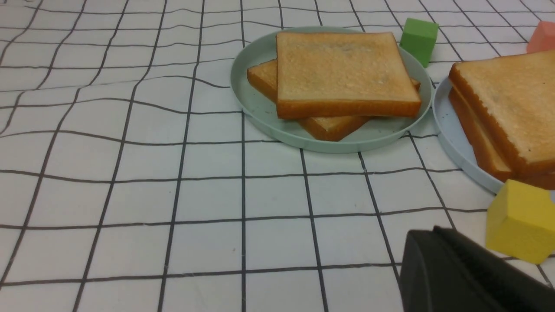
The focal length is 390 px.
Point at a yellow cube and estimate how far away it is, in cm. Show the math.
Pixel: (520, 221)
Opposite edges: (512, 256), (534, 187)
Size in the image = sqrt((534 - 512)^2 + (256 - 187)^2) = 72 px
Physical size ≈ 4.7 cm
Distance = focal length * physical size / size in the image = 390 * 4.7 / 72 = 25.5 cm
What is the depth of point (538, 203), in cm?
24.7
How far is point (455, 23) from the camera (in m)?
0.485
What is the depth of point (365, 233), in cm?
26.7
